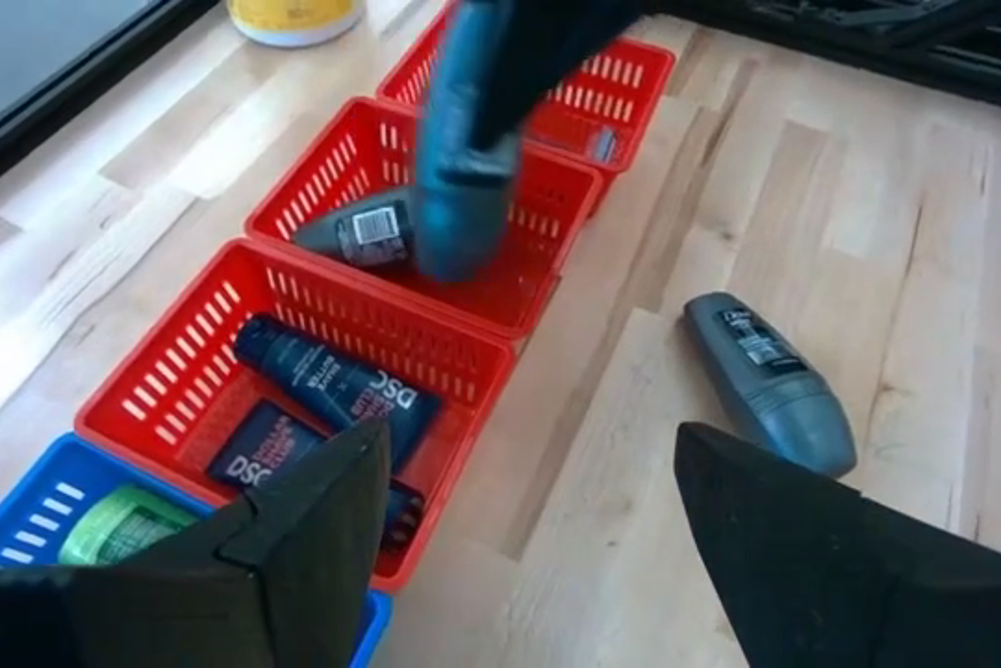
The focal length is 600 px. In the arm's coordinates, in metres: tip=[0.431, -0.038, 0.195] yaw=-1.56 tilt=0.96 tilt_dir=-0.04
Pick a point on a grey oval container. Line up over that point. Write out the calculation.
Grey oval container: pixel (466, 156)
Going straight down, the gripper lands at: (474, 621)
Gap right in the picture ≈ -0.011 m
Gap up in the picture ≈ 0.144 m
Picture right, in the arm's axes = (cos(yaw), sin(yaw)) = (cos(-1.56), sin(-1.56)) = (0.011, -1.000)
Picture up, in the arm's axes = (-sin(yaw), cos(yaw)) = (1.000, 0.011)
Move = gap right * picture right + gap up * picture up = -0.011 * (0.011, -1.000) + 0.144 * (1.000, 0.011) = (0.144, 0.013) m
New position = tip + move = (0.431, -0.038) + (0.144, 0.013) = (0.575, -0.025) m
Length of the move = sqrt(0.144^2 + 0.013^2) = 0.145 m
Lined up already (within 0.02 m)? 0.145 >= 0.02, so no
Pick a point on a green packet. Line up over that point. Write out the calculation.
Green packet: pixel (114, 529)
Going straight down, the gripper lands at: (474, 621)
Gap right in the picture ≈ -0.141 m
Gap up in the picture ≈ 0.024 m
Picture right, in the arm's axes = (cos(yaw), sin(yaw)) = (cos(-1.56), sin(-1.56)) = (0.011, -1.000)
Picture up, in the arm's axes = (-sin(yaw), cos(yaw)) = (1.000, 0.011)
Move = gap right * picture right + gap up * picture up = -0.141 * (0.011, -1.000) + 0.024 * (1.000, 0.011) = (0.022, 0.141) m
New position = tip + move = (0.431, -0.038) + (0.022, 0.141) = (0.453, 0.103) m
Length of the move = sqrt(0.022^2 + 0.141^2) = 0.143 m
Lined up already (within 0.02 m)? 0.143 >= 0.02, so no
